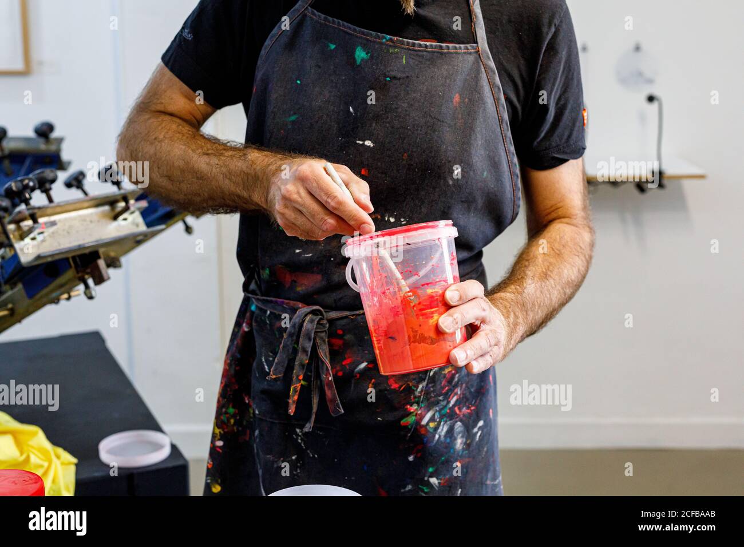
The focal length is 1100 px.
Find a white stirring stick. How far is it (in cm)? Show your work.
Position in the image: (379, 248)
Opposite edges: (326, 161), (406, 292)
Size in pixels = sqrt((406 - 326)^2 + (292 - 161)^2) = 153 px
Actual size: about 19.7 cm
Depth = focal length * actual size / size in pixels = 1100 * 19.7 / 153 = 141.6 cm
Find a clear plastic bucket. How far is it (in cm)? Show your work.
Position in the image: (406, 293)
Opposite edges: (400, 228), (412, 371)
Size in pixels = sqrt((412 - 400)^2 + (371 - 228)^2) = 144 px
Actual size: about 18.7 cm
Depth = focal length * actual size / size in pixels = 1100 * 18.7 / 144 = 142.8 cm
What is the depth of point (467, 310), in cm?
140.7
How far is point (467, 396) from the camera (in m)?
1.795
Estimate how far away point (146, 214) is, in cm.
203.7
